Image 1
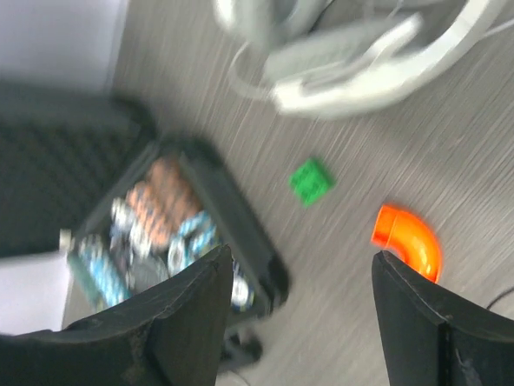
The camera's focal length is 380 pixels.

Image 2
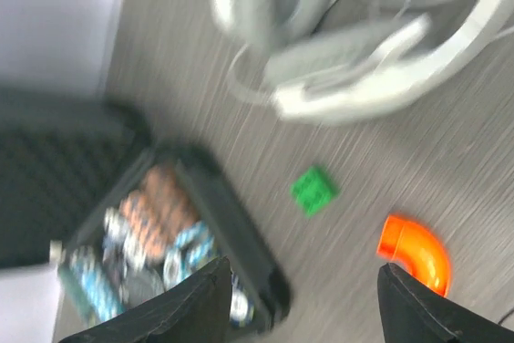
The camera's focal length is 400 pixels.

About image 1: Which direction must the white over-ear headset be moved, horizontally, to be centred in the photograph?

Left.

